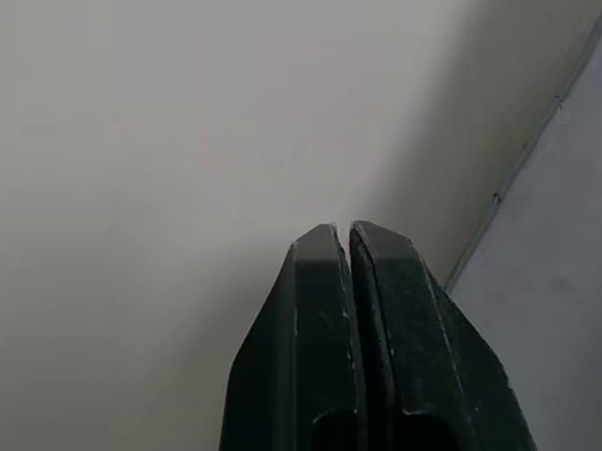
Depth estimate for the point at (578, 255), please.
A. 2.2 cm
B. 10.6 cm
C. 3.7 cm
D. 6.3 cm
B.

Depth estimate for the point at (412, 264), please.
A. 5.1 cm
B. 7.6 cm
B.

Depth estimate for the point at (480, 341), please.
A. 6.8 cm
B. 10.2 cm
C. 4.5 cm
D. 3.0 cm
A.

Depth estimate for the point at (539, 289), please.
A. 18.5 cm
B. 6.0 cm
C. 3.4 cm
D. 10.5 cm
D.

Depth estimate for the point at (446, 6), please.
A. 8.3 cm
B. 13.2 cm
B.

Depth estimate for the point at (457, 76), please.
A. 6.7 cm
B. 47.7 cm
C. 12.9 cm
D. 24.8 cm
C.

